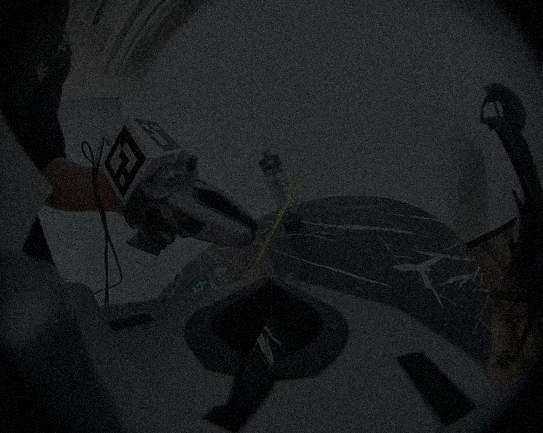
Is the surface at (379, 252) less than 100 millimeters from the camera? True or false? false
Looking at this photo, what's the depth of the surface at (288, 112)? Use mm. 573
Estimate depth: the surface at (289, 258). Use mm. 302
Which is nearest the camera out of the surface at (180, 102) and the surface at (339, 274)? surface at (339, 274)
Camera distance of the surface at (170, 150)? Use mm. 115
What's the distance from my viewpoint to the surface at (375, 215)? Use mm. 303
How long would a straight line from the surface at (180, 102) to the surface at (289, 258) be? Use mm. 1190
